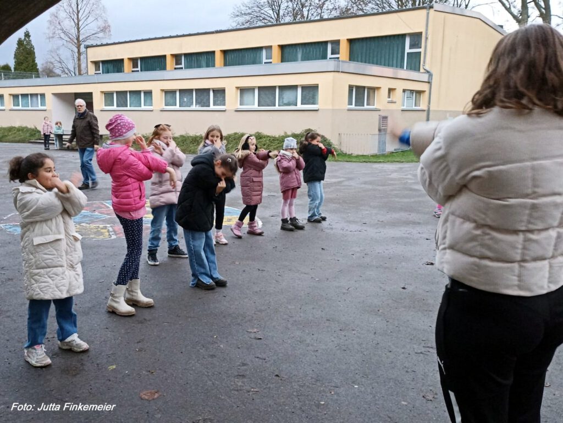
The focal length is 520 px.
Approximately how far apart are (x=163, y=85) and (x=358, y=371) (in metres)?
28.3

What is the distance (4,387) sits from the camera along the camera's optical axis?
349 cm

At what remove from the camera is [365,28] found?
30.9 metres

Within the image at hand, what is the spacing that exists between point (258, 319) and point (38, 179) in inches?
86.5

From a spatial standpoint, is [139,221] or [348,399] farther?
[139,221]

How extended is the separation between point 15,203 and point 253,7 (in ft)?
168

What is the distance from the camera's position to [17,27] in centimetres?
240

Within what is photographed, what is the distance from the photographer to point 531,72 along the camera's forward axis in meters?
1.74

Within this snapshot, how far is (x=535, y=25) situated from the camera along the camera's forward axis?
1831 mm

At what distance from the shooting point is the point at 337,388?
354 cm

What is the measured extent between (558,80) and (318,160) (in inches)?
297

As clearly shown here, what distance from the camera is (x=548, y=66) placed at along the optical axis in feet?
5.69

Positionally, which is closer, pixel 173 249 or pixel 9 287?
pixel 9 287

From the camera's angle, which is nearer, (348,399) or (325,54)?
(348,399)

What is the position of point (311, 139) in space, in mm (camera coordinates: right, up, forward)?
(534, 1279, 9312)

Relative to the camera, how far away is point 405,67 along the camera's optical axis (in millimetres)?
30516

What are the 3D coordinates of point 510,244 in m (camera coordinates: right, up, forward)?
(0.79, -0.11, 1.79)

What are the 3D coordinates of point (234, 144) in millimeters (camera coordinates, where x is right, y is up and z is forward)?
(-2288, 3279, 25422)

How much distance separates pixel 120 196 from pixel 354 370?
2674 millimetres

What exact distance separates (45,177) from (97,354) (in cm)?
139

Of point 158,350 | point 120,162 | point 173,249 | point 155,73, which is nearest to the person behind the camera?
point 158,350

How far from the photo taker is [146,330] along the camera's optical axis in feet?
14.6

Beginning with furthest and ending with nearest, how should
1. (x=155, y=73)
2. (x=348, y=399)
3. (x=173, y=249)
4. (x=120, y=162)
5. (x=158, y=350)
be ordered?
(x=155, y=73) > (x=173, y=249) > (x=120, y=162) > (x=158, y=350) > (x=348, y=399)
